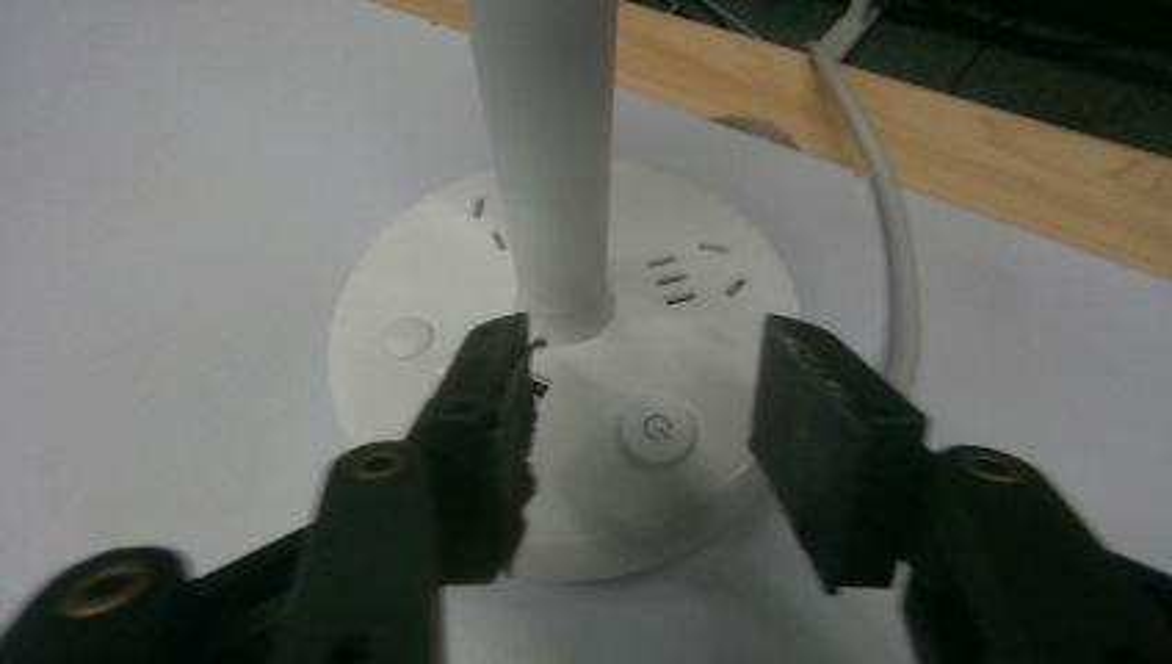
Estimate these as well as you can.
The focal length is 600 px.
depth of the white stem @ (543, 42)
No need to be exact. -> ~85 mm
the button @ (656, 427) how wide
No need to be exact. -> ~16 mm
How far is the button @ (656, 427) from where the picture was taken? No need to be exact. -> ~128 mm
